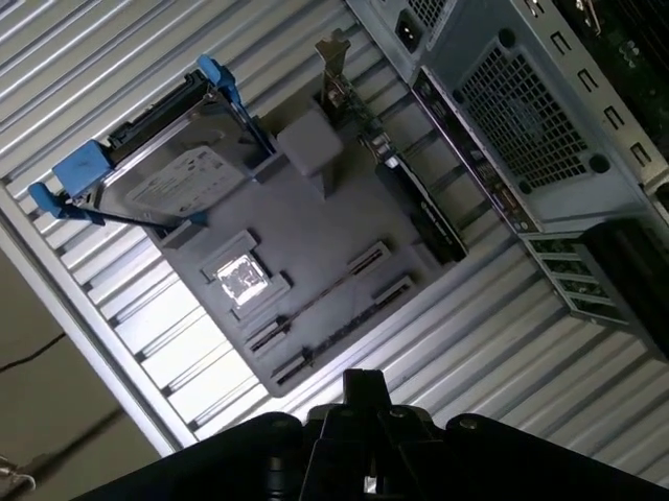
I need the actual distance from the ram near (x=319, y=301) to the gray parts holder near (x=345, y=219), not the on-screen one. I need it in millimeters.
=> 75
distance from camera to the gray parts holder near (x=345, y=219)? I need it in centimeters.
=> 36.0
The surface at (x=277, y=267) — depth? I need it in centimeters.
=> 36.2
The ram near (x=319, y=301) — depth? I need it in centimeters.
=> 36.2
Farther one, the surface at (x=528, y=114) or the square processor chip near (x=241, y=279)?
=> square processor chip near (x=241, y=279)
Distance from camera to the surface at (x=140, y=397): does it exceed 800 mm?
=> nope
